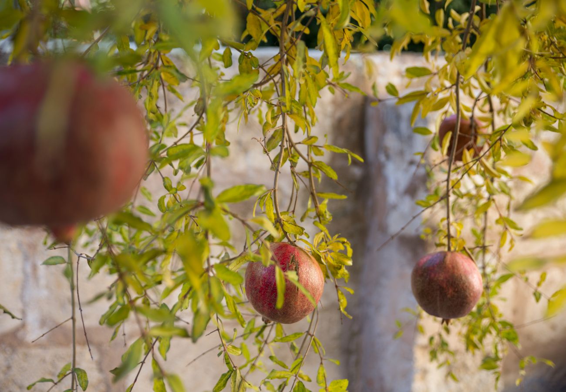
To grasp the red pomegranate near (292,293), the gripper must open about 0.080 m.
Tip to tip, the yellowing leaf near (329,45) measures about 0.060 m.
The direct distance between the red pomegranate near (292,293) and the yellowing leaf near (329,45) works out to 0.247 m.
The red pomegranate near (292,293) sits 0.596 m from the camera.
